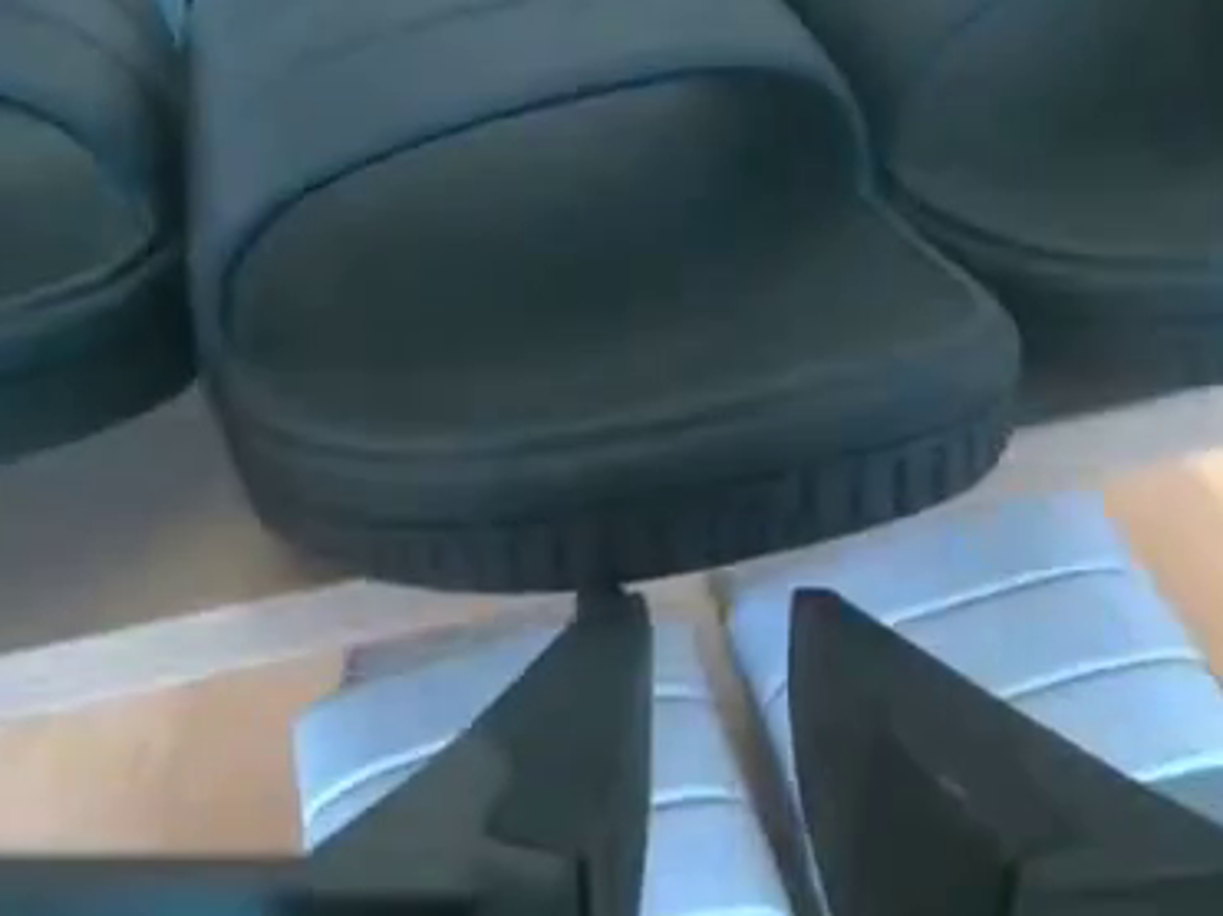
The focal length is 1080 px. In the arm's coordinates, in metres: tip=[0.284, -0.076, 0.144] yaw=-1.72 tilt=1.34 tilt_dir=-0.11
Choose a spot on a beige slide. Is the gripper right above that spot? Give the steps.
Beige slide: at (1023, 627)
Spot straight below the gripper: below the picture
Gap right in the picture ≈ 0.060 m
Gap up in the picture ≈ 0.092 m
Picture right, in the arm's axes = (cos(yaw), sin(yaw)) = (cos(-1.72), sin(-1.72)) = (-0.149, -0.989)
Picture up, in the arm's axes = (-sin(yaw), cos(yaw)) = (0.989, -0.149)
Move = gap right × picture right + gap up × picture up = 0.060 × (-0.149, -0.989) + 0.092 × (0.989, -0.149) = (0.082, -0.073) m
Target = tip + move = (0.284, -0.076) + (0.082, -0.073) = (0.366, -0.149) m
Length of the move = √(0.082² + (-0.073)²) = 0.110 m
Lined up (within 0.02 m)? 0.110 ≥ 0.02, so no
